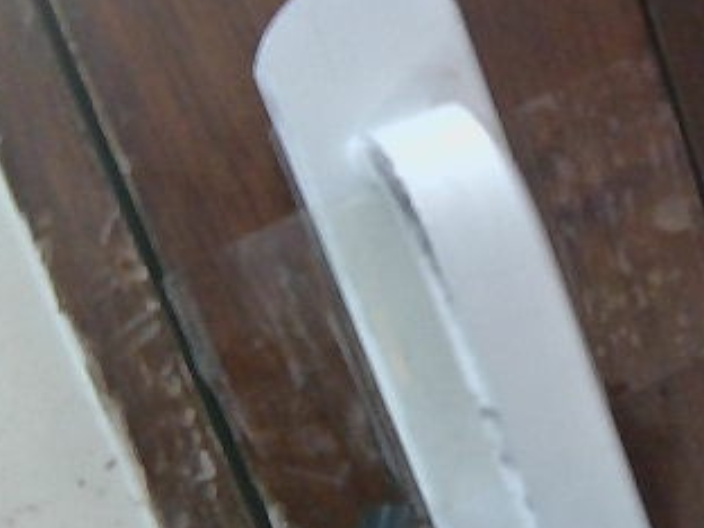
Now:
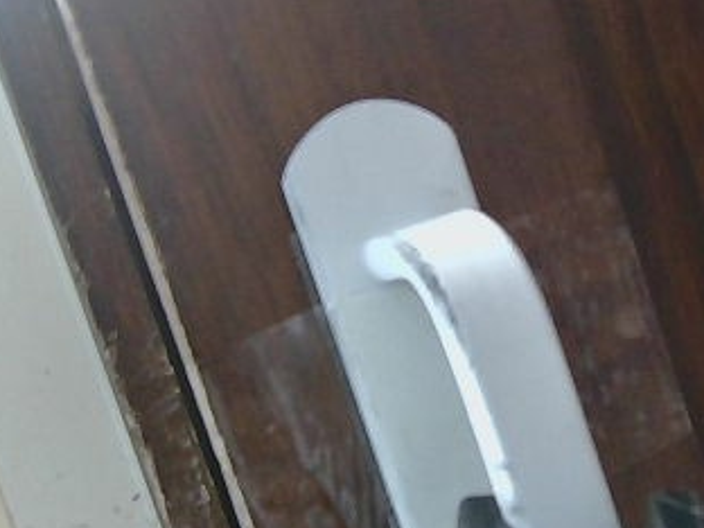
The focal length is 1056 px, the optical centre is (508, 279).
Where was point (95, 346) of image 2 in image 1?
[26, 236]
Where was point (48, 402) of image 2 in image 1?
out of view
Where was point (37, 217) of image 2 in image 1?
out of view
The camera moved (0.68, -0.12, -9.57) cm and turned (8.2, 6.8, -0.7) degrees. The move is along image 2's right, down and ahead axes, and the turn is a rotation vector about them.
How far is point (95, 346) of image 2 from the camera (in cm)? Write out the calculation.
Match in image 1: (26, 236)
Lens distortion: small
With the camera's turn undone = (26, 236) rotated by (-8.2, -6.8, 0.7) degrees = (-138, 383)
Parallax in x = -138 − 95 = -233 px
Pixels from centre = -138 − 508 = -646 px
Depth = (focal length × move right − pixels from centre × move ahead) ÷ parallax = (1056 × 0.68 − (-646) × (-9.57)) ÷ (-233) = (718.08 − 6182.22) ÷ (-233) = -5464.14 ÷ (-233) = 23.5 cm
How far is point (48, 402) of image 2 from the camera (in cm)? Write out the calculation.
Match in image 1: out of view, so can't triangulate
Depth ≈ 23.2 cm
